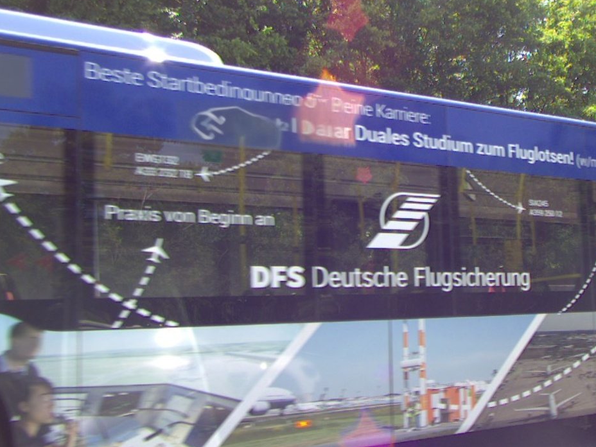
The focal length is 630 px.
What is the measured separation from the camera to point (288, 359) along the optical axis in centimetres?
424

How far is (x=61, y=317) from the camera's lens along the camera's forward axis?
377 centimetres

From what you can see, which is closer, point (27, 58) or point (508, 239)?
point (27, 58)

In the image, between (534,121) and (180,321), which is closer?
(180,321)

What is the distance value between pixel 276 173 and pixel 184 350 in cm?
179

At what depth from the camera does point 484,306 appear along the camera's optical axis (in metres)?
4.86

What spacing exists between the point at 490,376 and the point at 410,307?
899mm

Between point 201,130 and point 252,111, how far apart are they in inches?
15.2

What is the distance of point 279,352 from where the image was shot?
4230 millimetres

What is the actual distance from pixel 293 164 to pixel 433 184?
147cm

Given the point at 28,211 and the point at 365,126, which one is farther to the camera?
the point at 365,126

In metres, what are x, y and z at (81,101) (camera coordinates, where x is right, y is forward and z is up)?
(-1.27, 4.01, 0.69)

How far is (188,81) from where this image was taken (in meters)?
4.27

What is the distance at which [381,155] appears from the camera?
475 cm

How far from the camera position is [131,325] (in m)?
3.91

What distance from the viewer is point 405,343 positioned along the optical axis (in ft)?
15.0

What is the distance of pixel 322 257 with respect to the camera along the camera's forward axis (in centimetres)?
535

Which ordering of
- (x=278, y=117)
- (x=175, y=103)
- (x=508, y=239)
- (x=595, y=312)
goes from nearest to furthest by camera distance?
(x=175, y=103)
(x=278, y=117)
(x=508, y=239)
(x=595, y=312)

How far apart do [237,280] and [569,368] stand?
2970 millimetres

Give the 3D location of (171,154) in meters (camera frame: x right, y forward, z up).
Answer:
(-1.14, 6.03, 0.60)

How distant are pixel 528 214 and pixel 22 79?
6.40 m

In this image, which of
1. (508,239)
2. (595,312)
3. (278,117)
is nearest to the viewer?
(278,117)

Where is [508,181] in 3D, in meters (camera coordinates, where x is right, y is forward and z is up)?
(1.73, 5.04, 0.34)
